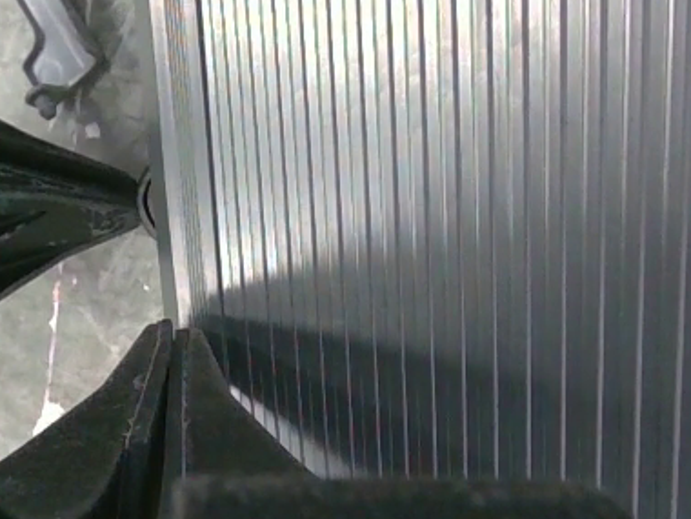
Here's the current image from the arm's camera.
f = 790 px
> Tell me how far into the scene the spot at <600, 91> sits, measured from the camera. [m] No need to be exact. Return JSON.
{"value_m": 0.11}
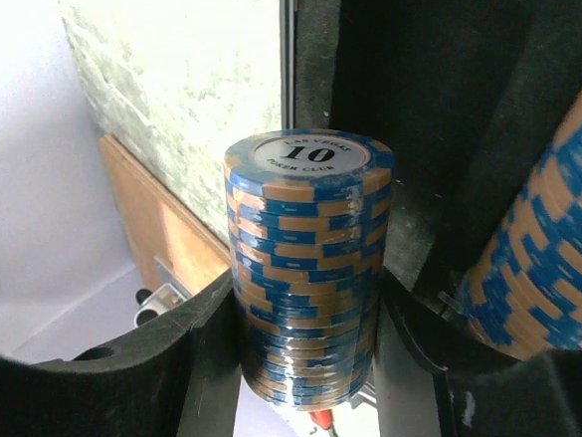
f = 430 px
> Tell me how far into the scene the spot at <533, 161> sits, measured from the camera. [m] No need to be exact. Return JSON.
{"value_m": 0.08}
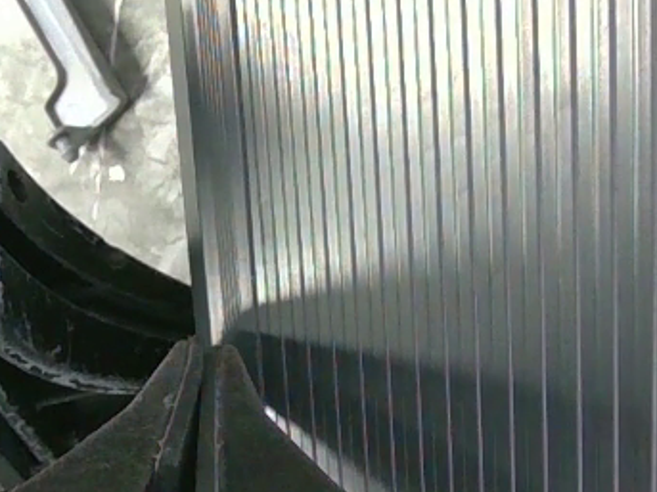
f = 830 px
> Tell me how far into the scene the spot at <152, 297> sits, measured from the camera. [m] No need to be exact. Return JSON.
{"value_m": 0.20}
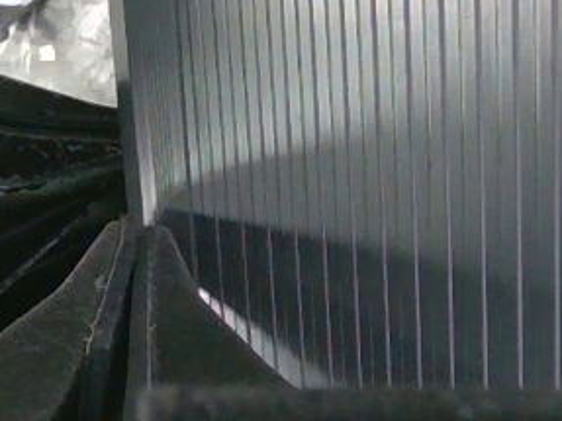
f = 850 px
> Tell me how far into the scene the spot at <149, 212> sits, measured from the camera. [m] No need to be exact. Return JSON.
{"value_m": 0.15}
